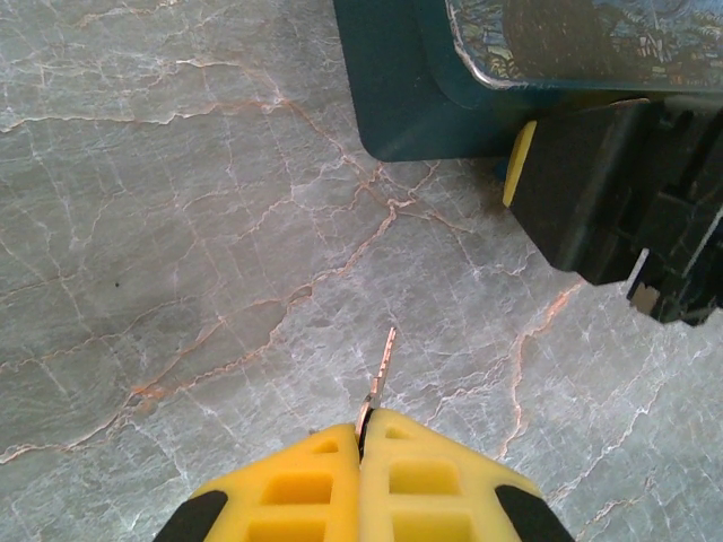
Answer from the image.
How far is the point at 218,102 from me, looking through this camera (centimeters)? 17.5 centimeters
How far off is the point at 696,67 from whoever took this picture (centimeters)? 17.9 centimeters
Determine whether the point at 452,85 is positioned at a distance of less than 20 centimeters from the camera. yes
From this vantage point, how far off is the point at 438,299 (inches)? 8.1 inches
